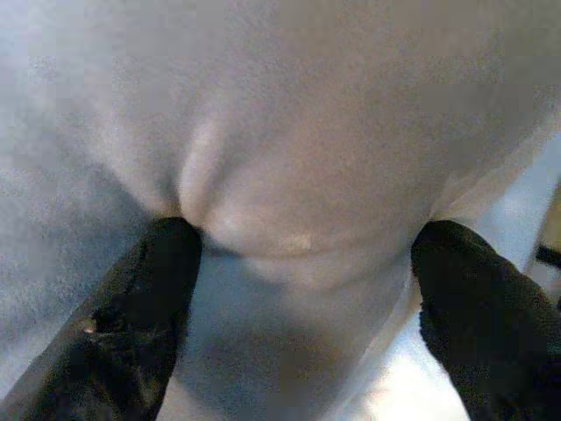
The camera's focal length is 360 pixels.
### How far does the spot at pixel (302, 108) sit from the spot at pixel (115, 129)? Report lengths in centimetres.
They're about 3.7 cm apart.

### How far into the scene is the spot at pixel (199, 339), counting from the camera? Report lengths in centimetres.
9.4 cm from the camera.

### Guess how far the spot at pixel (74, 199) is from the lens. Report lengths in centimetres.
7.6 cm, roughly.

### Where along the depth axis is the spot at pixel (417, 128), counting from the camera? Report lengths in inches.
Somewhere near 2.7 in.

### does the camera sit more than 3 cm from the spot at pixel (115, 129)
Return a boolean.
True

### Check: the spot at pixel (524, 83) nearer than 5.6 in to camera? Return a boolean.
True

